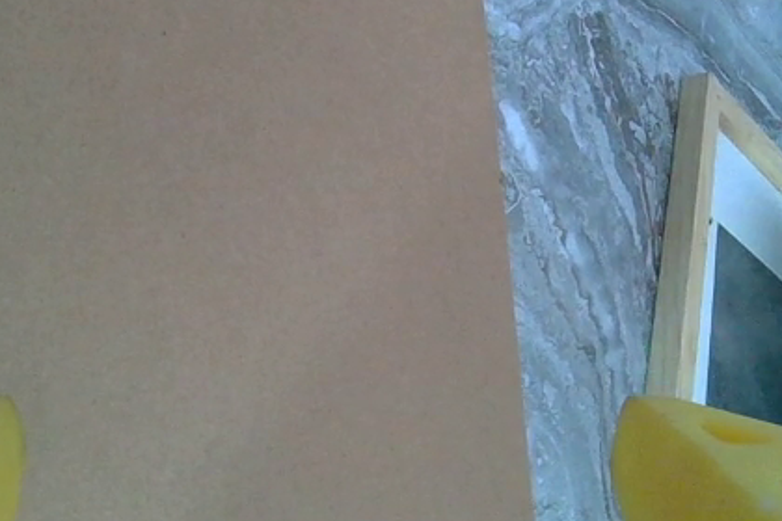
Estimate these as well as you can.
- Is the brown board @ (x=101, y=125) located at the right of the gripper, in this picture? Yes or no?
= No.
